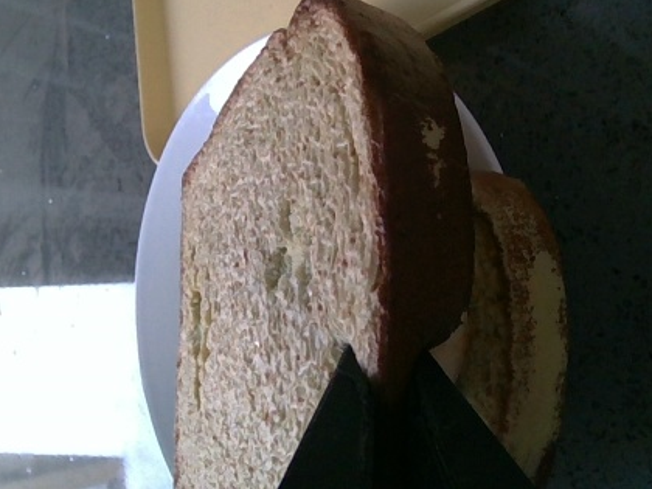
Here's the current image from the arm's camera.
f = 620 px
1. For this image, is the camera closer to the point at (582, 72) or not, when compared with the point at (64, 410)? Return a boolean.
True
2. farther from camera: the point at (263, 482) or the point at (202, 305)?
The point at (202, 305)
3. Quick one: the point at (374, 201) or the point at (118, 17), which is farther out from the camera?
The point at (118, 17)
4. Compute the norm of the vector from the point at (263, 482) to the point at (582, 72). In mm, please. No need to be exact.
135 mm
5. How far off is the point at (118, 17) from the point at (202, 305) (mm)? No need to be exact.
294 mm
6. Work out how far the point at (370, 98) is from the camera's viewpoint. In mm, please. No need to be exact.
95 mm
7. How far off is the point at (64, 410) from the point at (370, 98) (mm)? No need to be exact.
410 mm
